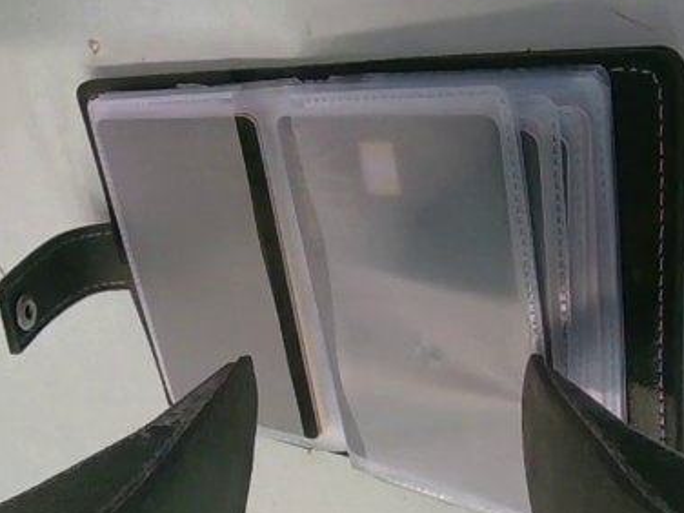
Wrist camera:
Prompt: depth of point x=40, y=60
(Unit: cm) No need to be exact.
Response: approximately 23 centimetres

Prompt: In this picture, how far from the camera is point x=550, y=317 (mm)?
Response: approximately 149 millimetres

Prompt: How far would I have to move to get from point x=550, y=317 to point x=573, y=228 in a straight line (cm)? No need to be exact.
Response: approximately 2 centimetres

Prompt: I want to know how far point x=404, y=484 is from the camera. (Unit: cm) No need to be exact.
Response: approximately 19 centimetres

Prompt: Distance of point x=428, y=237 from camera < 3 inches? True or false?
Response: false

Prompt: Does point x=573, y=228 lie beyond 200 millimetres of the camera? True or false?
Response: false

